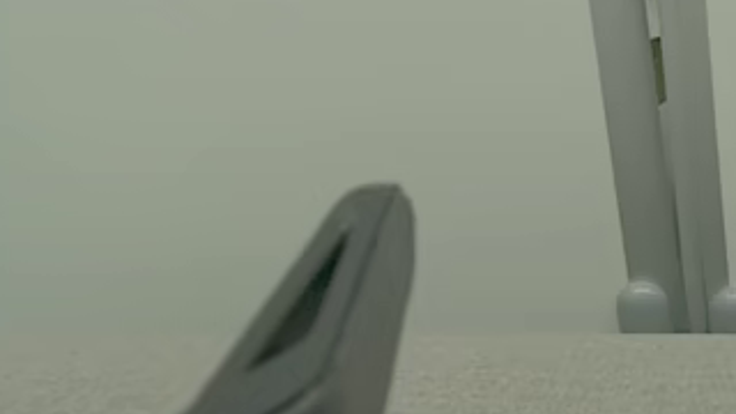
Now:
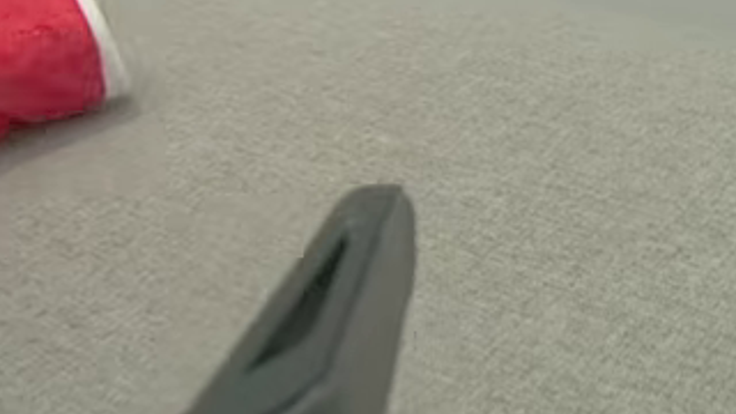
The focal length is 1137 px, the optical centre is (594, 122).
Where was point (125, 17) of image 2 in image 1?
out of view
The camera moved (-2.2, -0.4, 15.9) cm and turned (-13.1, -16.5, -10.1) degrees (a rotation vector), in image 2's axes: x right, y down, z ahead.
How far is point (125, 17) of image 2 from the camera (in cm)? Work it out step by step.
Match in image 1: out of view, so can't triangulate
Estimated depth ~ 44.7 cm
